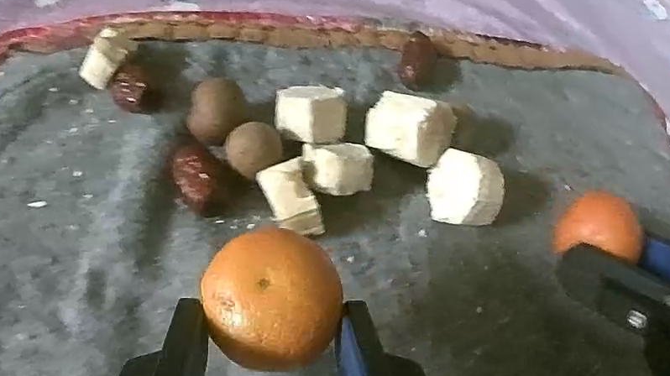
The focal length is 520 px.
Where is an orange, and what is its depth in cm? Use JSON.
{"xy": [273, 296], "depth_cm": 11.0}
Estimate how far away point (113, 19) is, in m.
0.237
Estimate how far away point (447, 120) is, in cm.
19.3
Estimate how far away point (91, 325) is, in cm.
15.7
